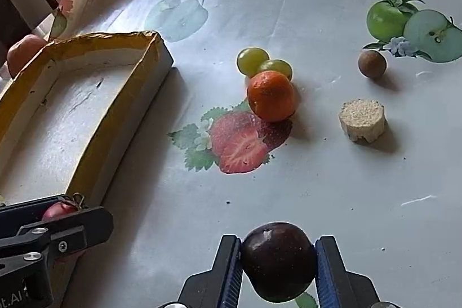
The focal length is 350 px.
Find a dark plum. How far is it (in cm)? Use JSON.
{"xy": [278, 269], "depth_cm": 10.8}
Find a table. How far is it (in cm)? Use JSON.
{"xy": [436, 220], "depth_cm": 18.0}
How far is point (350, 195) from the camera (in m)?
0.205
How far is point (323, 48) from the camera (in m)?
0.281
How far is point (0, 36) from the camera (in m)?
0.879
